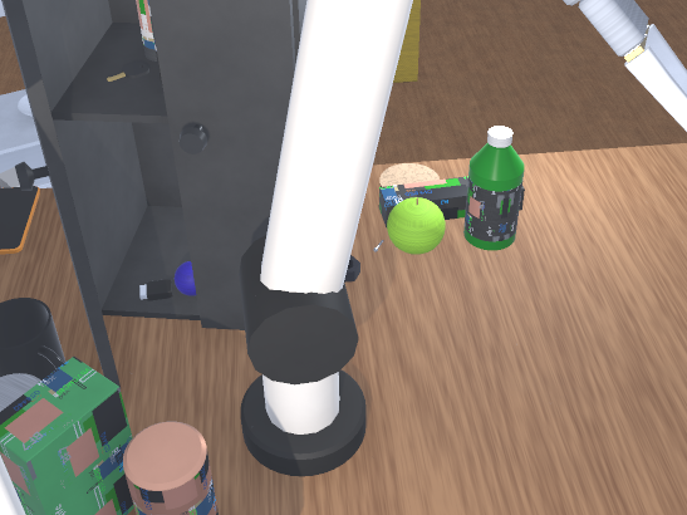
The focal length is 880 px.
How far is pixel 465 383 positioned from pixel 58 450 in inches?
17.56

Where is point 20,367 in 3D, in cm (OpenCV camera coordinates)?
(-33.9, 11.5, 92.1)

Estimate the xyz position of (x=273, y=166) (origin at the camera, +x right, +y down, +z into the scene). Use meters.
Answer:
(-0.072, -0.093, 0.888)

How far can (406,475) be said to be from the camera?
0.893 m

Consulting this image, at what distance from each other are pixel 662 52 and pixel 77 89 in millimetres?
588

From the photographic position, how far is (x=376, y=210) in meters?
1.226

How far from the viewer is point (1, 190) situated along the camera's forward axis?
126.4cm

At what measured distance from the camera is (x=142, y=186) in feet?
3.938

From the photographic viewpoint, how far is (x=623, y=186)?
1.258 m

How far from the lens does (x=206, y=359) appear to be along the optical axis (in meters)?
1.016

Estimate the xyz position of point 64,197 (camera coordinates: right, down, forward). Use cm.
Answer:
(-25.8, -5.5, 80.6)

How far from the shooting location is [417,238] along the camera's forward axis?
1108 millimetres

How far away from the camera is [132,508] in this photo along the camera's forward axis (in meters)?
0.865

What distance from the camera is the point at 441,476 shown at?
2.923ft
